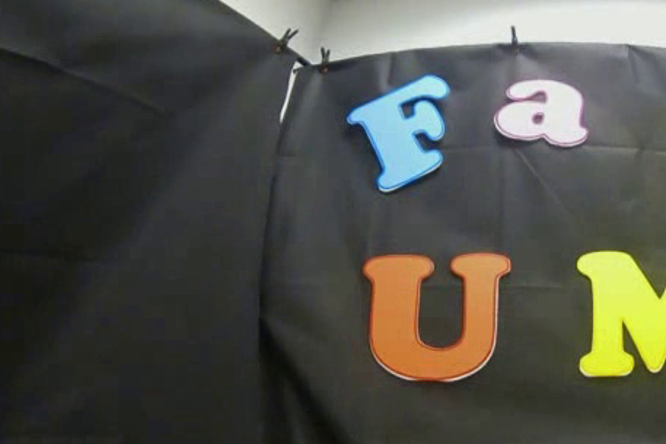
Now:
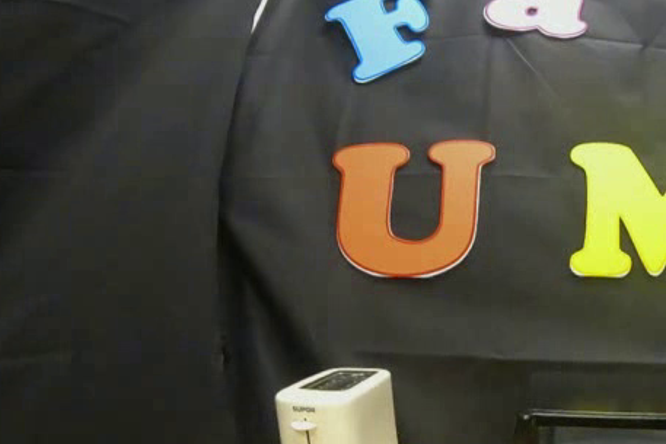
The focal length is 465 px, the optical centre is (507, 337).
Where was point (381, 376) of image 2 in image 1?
out of view
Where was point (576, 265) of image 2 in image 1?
[585, 367]
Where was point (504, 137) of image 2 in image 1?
[518, 249]
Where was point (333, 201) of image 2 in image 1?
[365, 309]
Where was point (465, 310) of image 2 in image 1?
[488, 409]
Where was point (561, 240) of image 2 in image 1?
[572, 345]
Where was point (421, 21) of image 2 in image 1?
[438, 128]
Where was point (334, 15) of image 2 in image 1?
[356, 117]
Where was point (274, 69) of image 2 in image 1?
[303, 171]
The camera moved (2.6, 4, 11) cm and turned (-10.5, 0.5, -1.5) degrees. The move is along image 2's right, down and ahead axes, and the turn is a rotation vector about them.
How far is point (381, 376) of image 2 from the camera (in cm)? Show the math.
Same point in image 1: out of view, so can't triangulate
Depth ≈ 68.9 cm
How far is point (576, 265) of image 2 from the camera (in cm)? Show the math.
Same point in image 1: (585, 367)
Lens distortion: too large to triangulate
Depth ≈ 79.8 cm
